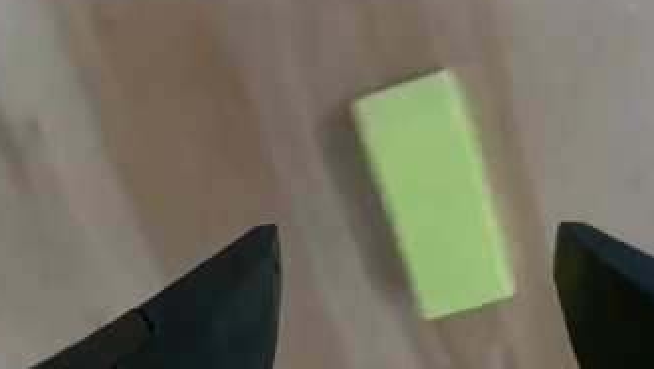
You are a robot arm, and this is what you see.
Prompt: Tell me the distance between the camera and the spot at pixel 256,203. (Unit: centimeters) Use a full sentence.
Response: The spot at pixel 256,203 is at a depth of 14.2 cm.

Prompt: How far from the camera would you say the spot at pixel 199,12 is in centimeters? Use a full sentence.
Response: Relative to the camera, the spot at pixel 199,12 sits at a depth of 12.6 cm.

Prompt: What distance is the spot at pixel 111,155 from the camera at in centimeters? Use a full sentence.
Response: From the lens, the spot at pixel 111,155 is about 13.8 cm away.

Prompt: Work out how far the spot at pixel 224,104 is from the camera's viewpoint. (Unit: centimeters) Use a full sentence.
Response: The camera is separated from the spot at pixel 224,104 by 13.3 cm.

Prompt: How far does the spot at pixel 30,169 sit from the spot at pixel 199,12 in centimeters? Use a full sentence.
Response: The real-world distance between the spot at pixel 199,12 and the spot at pixel 30,169 is approximately 5.0 cm.

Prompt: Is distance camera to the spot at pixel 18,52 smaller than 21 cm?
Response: Yep.

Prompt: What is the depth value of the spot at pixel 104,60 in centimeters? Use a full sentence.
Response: Relative to the camera, the spot at pixel 104,60 sits at a depth of 13.0 cm.

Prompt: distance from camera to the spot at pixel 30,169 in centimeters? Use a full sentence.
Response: Relative to the camera, the spot at pixel 30,169 sits at a depth of 14.0 cm.

